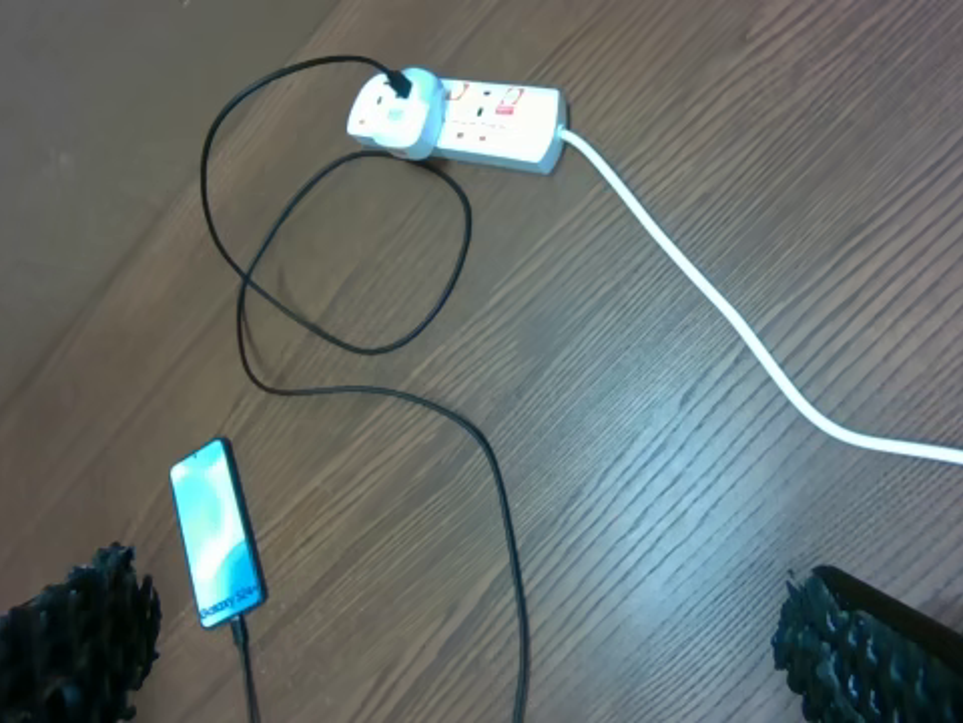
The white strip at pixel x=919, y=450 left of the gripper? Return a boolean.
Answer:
False
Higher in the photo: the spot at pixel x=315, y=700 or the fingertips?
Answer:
In the photo, the fingertips appear higher than the spot at pixel x=315, y=700.
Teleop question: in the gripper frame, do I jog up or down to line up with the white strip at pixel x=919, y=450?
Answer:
For pointing at the white strip at pixel x=919, y=450, the required vertical shift in the end effector's frame is down.
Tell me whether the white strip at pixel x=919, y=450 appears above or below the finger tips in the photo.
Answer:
The white strip at pixel x=919, y=450 appears above the finger tips in the photo.
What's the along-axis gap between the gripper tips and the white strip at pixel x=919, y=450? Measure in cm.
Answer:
The approach-axis offset between the TCP and the white strip at pixel x=919, y=450 is 25.3 cm.
